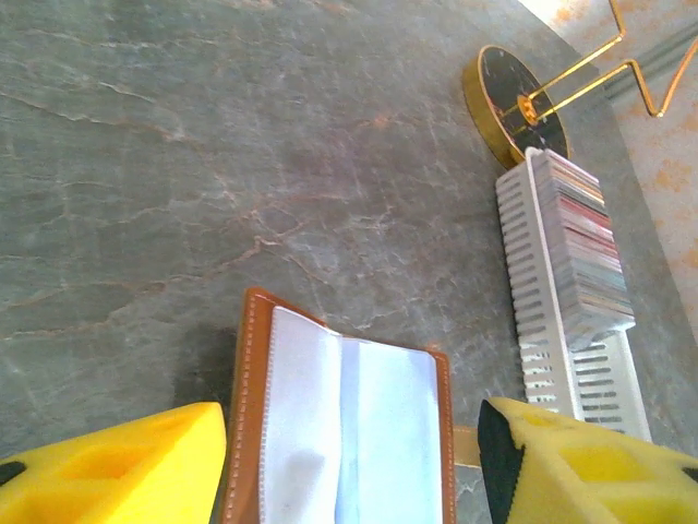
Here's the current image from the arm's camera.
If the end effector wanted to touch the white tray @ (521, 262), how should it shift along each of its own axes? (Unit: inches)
Right 5.4 inches, then down 3.0 inches, then forward 9.4 inches.
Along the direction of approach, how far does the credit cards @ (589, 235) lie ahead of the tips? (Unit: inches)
9.9 inches.
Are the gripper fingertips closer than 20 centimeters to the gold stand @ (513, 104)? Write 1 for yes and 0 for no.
0
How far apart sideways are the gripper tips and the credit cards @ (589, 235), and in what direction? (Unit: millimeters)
Right 191 millimeters.
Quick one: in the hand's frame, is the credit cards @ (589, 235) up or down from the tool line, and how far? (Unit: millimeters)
Down 56 millimeters.
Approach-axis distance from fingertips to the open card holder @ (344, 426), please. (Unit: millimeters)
82 millimeters.
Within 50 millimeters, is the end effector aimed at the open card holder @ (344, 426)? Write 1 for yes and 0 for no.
0
